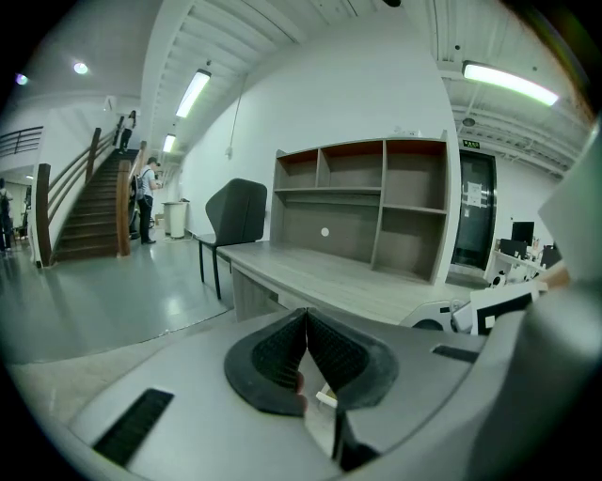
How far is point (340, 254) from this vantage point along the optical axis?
0.765 metres

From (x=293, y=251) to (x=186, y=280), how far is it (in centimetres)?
109.0

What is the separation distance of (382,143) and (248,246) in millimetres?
826

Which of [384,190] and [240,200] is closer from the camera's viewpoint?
[384,190]

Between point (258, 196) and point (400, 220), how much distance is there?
2.731 feet

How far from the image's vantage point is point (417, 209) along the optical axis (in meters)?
0.429

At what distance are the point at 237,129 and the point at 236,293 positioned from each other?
1704 millimetres

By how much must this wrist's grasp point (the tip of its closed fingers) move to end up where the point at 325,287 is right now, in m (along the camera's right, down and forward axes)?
(0.062, 0.088, 0.292)

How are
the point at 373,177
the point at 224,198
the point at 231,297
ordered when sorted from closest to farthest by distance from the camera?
the point at 373,177, the point at 224,198, the point at 231,297

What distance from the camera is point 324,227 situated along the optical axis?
0.810 metres

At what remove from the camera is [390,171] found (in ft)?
1.849

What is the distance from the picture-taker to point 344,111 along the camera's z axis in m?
0.641

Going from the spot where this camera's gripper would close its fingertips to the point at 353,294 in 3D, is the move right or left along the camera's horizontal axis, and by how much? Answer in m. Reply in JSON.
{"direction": "right", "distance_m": 0.133}

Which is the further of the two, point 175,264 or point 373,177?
point 175,264

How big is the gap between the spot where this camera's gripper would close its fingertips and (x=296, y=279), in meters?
0.337

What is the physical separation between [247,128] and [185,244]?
7.119 ft

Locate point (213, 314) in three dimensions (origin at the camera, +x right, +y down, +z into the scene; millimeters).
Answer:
(-549, 471, 742)

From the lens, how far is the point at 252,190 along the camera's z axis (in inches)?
33.29

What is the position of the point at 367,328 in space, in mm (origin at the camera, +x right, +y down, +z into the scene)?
(34, 47, 63)

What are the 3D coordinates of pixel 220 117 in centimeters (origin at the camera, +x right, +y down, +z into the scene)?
(-123.5, -184.5, 158.4)

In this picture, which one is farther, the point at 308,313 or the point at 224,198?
the point at 224,198

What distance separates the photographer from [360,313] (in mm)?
283

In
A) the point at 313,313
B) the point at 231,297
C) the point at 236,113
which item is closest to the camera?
the point at 313,313

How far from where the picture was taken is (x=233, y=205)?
771mm

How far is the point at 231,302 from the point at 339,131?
1.292 m

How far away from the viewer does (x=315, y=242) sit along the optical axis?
851mm

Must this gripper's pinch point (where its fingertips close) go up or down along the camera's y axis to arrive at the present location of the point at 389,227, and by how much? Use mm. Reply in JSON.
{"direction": "up", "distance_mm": 106}
